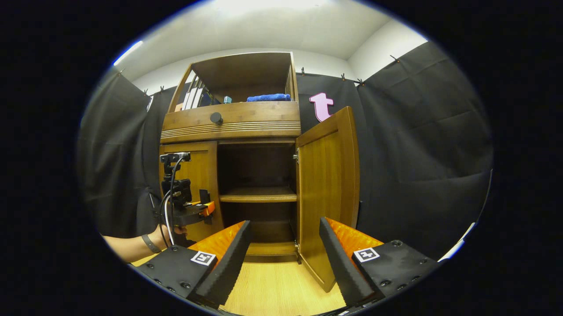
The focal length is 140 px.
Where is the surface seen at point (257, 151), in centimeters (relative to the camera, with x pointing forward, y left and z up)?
(73.9, 13.0, 6.3)

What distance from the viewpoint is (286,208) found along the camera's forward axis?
0.738 meters

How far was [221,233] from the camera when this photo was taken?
4.22 inches

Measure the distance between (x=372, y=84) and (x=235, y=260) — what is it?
4.518 feet

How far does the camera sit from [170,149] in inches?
14.10

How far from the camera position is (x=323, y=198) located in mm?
259

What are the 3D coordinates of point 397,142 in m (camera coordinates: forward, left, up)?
(0.694, -0.759, 0.140)

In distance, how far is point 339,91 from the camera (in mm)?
910

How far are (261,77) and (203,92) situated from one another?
351 mm

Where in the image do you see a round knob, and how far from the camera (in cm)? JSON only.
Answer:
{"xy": [216, 117], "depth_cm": 35.2}

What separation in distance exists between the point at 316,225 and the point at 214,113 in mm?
435

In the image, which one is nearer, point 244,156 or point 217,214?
point 217,214

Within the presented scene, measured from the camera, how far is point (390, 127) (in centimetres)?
73.8

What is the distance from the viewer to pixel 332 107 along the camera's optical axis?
0.874 meters

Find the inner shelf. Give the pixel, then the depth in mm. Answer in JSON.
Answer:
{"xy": [258, 196], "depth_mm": 452}

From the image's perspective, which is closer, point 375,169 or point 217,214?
point 217,214

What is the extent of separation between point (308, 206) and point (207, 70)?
85.6 cm

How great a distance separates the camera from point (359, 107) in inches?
35.89

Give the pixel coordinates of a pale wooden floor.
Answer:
(281,285)

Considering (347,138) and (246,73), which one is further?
(246,73)
